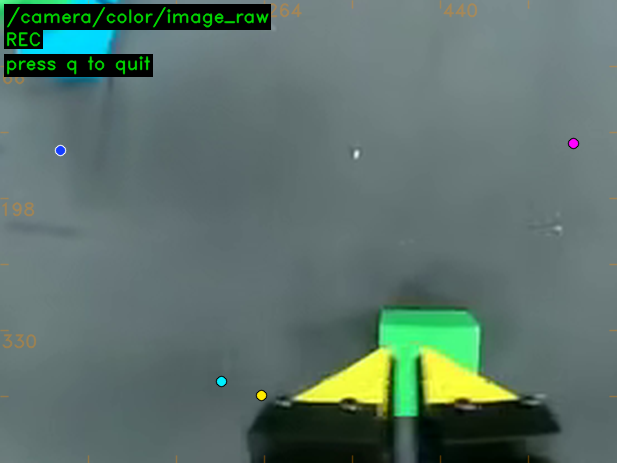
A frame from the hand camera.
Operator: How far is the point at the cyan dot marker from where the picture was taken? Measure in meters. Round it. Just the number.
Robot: 0.18
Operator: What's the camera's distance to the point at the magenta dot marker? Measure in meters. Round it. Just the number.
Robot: 0.15
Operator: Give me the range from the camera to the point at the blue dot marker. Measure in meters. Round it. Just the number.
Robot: 0.19
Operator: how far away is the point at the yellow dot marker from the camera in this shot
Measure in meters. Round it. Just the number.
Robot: 0.17
